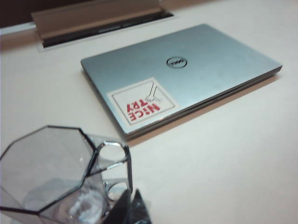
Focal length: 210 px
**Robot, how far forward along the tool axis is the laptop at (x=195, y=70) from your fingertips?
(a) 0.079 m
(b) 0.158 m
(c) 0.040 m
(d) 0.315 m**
(d) 0.315 m

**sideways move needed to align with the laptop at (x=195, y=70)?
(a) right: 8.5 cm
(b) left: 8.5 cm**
(a) right: 8.5 cm

